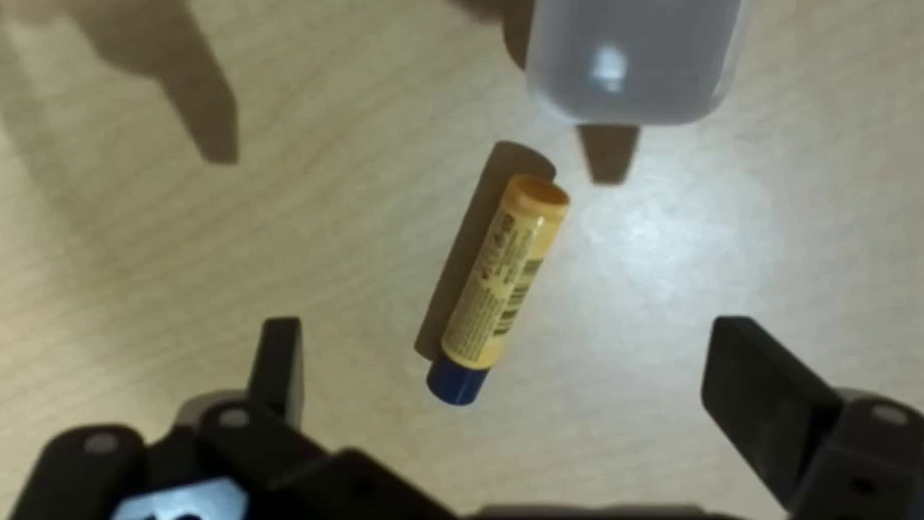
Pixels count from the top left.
The distance from the camera to the chapstick near x=533, y=202 is 18 centimetres.
